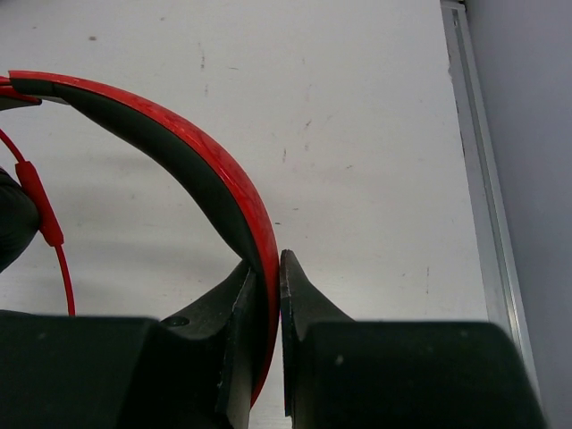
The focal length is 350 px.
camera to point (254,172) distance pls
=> 12.8 in
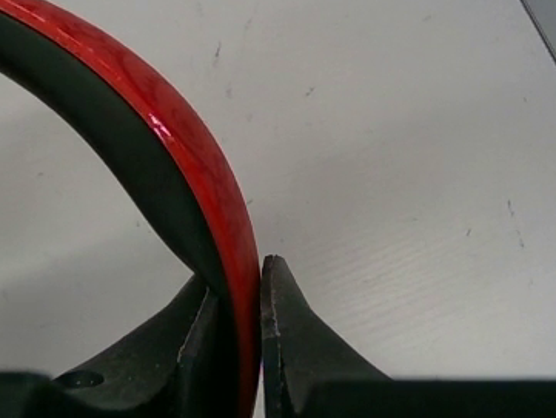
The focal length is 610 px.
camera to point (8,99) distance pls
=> 14.2 in
